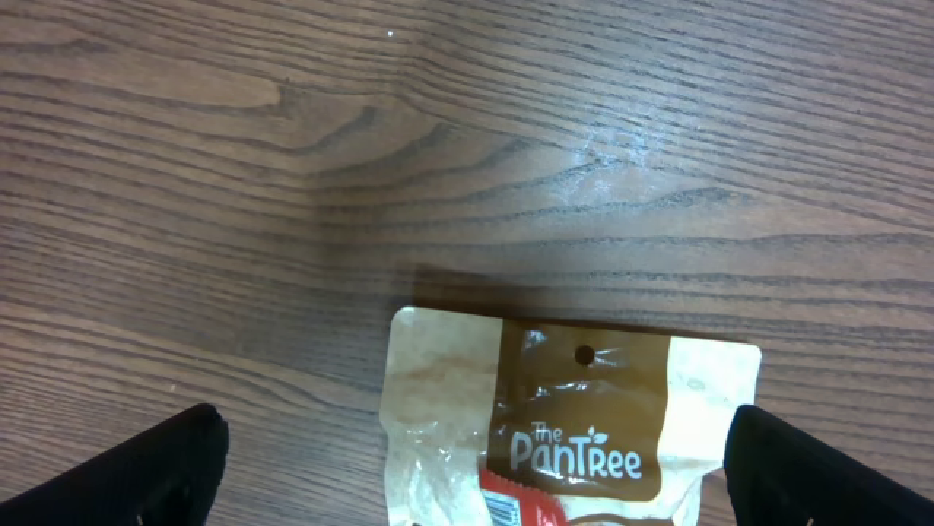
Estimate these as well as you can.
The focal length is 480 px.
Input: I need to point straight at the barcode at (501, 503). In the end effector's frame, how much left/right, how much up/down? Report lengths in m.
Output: 0.014 meters right, 0.104 meters down
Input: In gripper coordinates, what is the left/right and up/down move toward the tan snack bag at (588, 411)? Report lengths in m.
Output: 0.050 meters right, 0.066 meters down
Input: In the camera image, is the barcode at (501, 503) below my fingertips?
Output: yes
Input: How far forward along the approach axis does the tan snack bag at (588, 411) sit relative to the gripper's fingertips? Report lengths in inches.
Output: 3.0 inches
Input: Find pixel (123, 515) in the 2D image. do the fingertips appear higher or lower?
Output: higher
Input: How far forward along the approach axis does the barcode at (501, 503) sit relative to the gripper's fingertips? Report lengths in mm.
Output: 63 millimeters
